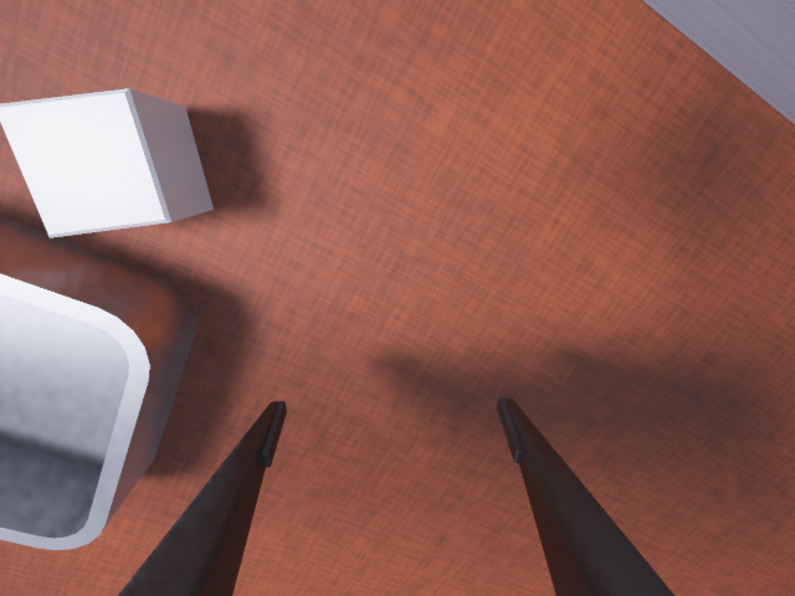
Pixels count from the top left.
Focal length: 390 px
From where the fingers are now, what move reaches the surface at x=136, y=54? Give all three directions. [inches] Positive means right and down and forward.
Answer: [-3.3, -3.8, +2.4]
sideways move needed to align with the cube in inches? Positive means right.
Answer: -3.0
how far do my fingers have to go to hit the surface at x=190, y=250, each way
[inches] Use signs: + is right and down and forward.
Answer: [-3.0, -1.3, +1.9]
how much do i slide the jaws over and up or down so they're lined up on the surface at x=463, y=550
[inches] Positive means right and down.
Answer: [+1.5, +5.3]
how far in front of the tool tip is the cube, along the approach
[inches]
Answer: 0.8
